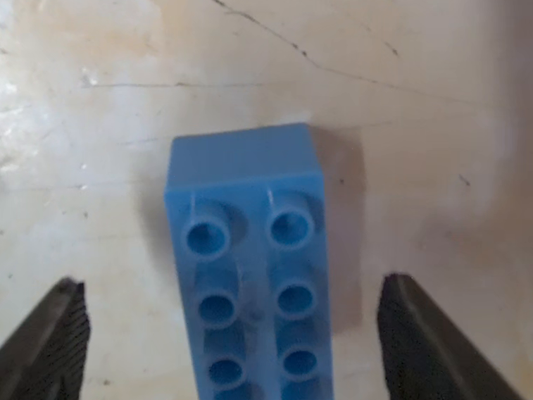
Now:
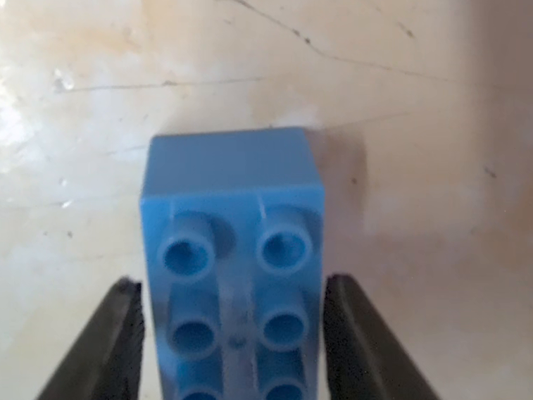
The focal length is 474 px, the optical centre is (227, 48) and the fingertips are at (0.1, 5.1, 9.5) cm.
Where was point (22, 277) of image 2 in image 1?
[40, 251]
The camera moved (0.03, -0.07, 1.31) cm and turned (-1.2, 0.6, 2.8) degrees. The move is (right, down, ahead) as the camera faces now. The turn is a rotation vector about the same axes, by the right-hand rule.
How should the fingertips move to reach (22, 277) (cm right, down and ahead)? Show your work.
In image 1: (40, 251)
Lens distortion: small
Corrected for the turn = (40, 251) rotated by (1.2, -0.6, -2.8) degrees = (46, 249)
Disparity in y = 249 - 277 = -28 px
Pixels from centre = 249 - 48 = 201 px
Depth = (focal length * move down - pixels from centre * move ahead) / disparity = (474 * (-0.07) - 201 * 1.31) / (-28) = (-33.18 - 263.31) / (-28) = -296.49 / (-28) = 10.6 cm
Right of the camera ~ -4.6 cm
Down from the camera ~ 4.8 cm
Offset = (right, down, depth) - fingertips = (-4.6, 4.8, 10.6) - (0.1, 5.1, 9.5) = (-4.7, -0.3, 1.1) cm
Would closing now pinch that exact spot? maybe
